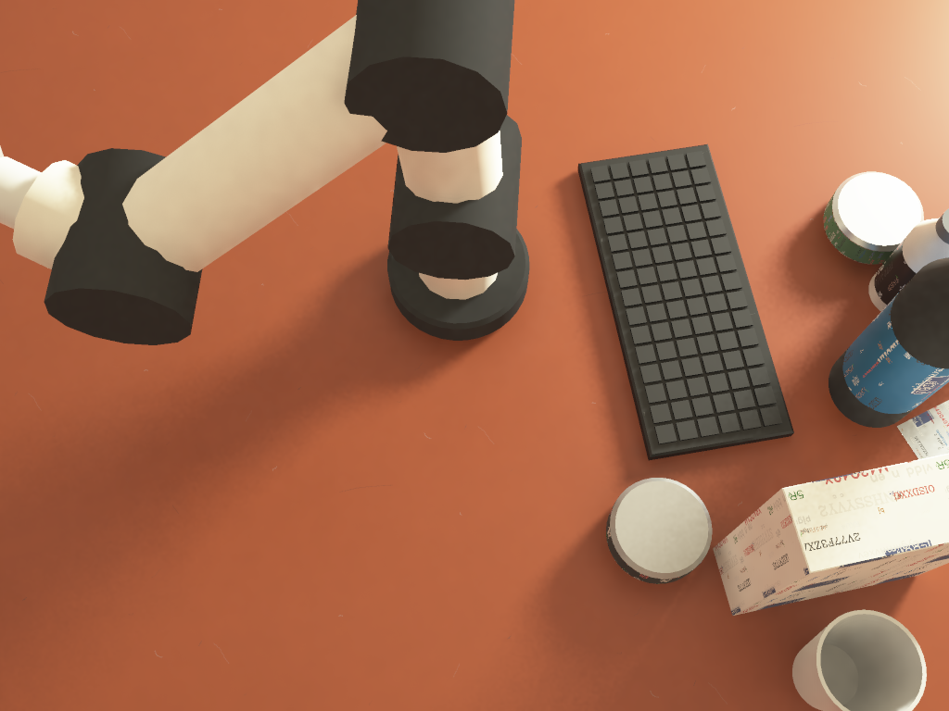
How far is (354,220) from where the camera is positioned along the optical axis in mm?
997

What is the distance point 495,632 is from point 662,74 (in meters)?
0.584

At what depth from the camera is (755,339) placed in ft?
3.066

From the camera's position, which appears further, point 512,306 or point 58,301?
point 512,306

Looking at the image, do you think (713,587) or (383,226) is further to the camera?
(383,226)

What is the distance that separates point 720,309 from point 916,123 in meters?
0.305

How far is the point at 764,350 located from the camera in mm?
934

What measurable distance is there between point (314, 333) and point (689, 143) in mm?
417

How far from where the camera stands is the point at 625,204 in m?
0.985

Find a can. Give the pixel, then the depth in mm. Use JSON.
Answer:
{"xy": [871, 217], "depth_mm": 960}

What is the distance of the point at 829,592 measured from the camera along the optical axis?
0.851m

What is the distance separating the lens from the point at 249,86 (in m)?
1.054

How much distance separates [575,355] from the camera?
0.947 metres

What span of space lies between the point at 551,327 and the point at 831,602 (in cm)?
33.9

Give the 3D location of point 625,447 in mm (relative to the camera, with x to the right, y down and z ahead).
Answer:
(133, 82, 915)

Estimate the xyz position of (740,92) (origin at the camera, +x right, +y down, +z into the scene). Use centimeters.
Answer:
(27.1, -26.9, 105.2)

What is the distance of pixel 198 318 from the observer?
960mm

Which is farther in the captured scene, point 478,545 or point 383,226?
point 383,226
